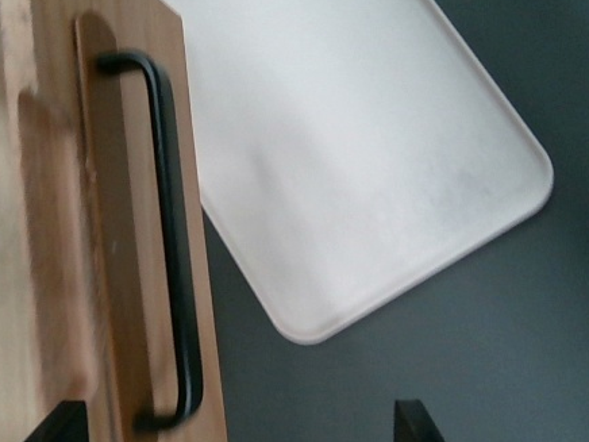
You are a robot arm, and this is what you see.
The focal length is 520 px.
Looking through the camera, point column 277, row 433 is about 49.0 cm away.
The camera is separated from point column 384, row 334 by 46.2 cm.
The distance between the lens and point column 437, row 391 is 45.1 cm.
